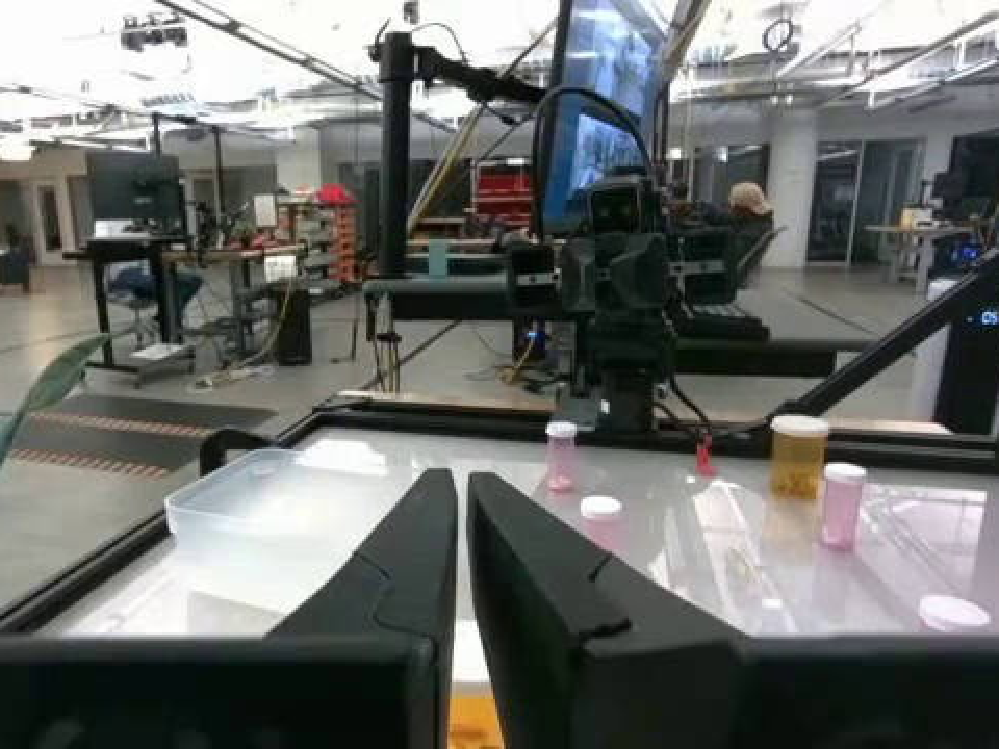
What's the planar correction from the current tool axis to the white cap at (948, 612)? Right by 279 mm; down by 181 mm
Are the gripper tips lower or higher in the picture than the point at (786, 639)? Higher
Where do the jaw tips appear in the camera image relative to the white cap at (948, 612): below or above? Above
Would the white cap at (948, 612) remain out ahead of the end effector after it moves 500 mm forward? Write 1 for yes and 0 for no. 0
